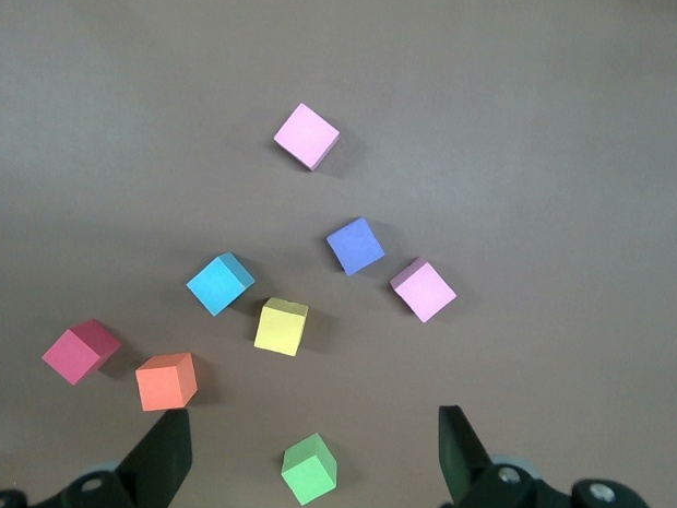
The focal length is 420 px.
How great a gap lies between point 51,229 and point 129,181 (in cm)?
14.1

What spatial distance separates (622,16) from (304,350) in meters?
0.655

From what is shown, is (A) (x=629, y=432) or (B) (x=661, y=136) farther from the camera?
(A) (x=629, y=432)

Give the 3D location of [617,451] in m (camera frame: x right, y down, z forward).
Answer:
(0.441, 0.312, 0.652)

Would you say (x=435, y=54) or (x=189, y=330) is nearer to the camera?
(x=435, y=54)

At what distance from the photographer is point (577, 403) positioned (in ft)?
2.116

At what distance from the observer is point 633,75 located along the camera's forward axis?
1.927 ft

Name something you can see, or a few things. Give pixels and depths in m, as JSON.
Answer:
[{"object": "green cube", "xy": [309, 469], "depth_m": 0.610}]

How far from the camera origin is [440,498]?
26.32 inches

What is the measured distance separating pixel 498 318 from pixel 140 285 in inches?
21.41

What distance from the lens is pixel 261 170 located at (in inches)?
24.28

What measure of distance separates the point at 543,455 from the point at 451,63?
24.09 inches

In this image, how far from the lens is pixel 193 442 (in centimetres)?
66.7

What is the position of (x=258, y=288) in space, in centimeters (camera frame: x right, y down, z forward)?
(-12.0, 5.3, 63.7)

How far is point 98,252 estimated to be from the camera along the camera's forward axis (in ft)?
2.086

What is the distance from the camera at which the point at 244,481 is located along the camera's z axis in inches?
26.48

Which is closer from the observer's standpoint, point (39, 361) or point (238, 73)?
point (238, 73)

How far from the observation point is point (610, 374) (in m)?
0.638
